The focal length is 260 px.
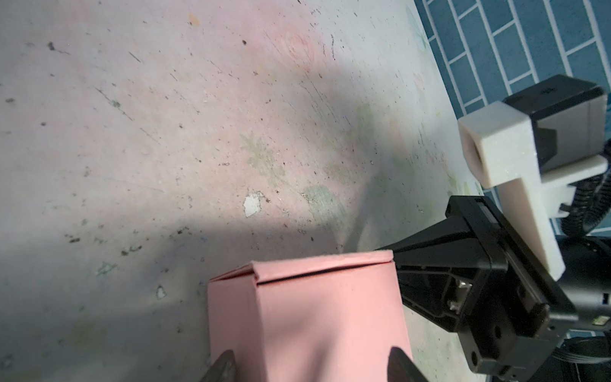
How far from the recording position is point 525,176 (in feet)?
0.388

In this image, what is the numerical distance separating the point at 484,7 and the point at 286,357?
68.8 cm

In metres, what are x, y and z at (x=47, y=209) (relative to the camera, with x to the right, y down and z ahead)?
(-0.092, 0.006, 0.093)

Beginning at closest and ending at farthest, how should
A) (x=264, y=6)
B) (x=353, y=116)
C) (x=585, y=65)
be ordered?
(x=264, y=6), (x=353, y=116), (x=585, y=65)

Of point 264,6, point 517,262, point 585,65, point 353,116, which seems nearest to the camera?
point 517,262

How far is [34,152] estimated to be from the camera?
0.315ft

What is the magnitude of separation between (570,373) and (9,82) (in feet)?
1.756

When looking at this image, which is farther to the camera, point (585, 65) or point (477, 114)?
point (585, 65)

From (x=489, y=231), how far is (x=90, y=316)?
20.7cm

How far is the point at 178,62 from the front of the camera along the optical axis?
0.145 meters

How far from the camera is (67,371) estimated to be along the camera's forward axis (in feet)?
0.272

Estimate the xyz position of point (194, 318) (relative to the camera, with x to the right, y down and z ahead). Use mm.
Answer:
(-50, 54, 112)

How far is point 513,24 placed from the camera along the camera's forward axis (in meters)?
0.502

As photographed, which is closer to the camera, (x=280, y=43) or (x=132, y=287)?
(x=132, y=287)

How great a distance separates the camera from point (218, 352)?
106mm

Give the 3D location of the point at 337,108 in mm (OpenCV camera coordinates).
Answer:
(30, -69, 240)

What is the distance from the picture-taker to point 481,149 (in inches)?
4.69

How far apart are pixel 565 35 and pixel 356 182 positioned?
1.742 ft

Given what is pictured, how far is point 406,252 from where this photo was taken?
0.556 feet

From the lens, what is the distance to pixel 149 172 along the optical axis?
0.119m

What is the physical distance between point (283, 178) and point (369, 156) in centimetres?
11.9

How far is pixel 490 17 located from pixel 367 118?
45.9 cm

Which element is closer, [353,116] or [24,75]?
[24,75]
